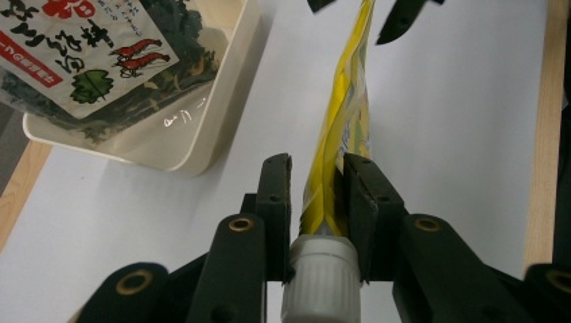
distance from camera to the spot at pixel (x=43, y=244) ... 319 mm
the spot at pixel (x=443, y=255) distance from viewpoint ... 62 mm
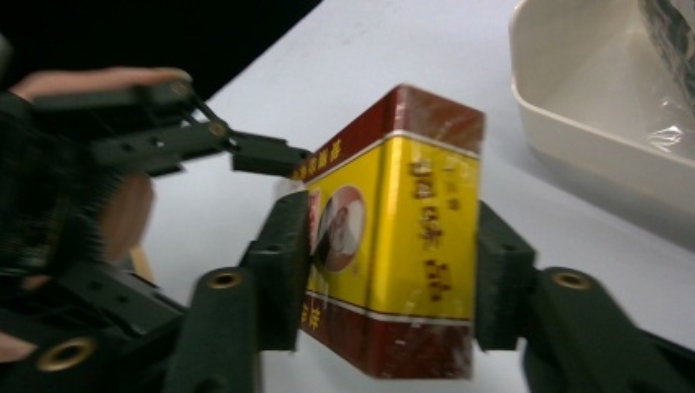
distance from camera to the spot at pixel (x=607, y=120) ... 229 mm
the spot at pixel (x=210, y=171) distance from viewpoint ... 389 mm
